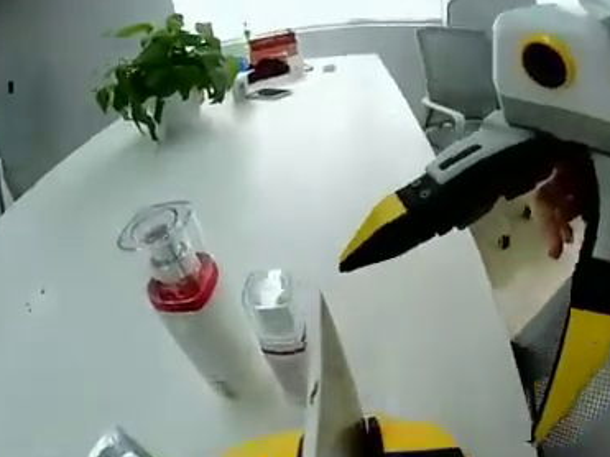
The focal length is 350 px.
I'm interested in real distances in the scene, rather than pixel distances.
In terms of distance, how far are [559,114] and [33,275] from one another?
689mm

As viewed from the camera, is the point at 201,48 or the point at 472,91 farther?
the point at 472,91

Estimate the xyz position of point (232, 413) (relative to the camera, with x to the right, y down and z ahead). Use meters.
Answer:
(-0.060, 0.146, 0.244)

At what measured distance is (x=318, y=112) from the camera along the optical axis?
0.827m

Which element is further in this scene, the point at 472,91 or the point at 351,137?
the point at 472,91

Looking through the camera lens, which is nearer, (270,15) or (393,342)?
(393,342)

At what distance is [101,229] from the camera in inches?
20.87

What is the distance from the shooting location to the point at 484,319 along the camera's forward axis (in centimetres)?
27.8

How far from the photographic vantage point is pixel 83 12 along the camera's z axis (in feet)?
6.107

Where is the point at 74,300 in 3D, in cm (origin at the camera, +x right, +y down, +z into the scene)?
(-31.5, 8.8, 38.9)

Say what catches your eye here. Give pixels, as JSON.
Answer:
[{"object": "small clear-capped bottle", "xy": [280, 339]}]

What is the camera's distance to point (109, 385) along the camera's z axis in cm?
27.6

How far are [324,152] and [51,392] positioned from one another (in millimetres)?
560

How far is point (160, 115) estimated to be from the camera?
2.696ft

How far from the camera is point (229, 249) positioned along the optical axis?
42.1 cm

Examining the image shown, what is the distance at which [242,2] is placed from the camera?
77.01 inches

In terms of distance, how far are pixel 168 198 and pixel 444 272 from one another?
0.458 meters

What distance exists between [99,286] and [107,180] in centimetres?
42.0
